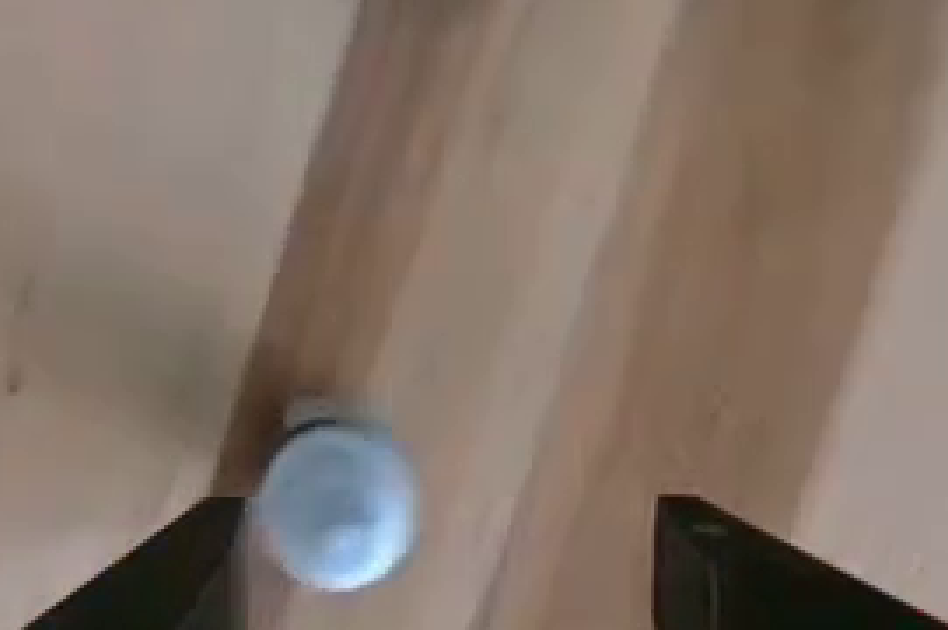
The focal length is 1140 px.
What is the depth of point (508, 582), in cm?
17.1
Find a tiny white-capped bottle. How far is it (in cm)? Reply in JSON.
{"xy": [337, 502], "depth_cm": 12.5}
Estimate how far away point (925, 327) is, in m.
0.174
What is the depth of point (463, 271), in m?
0.166
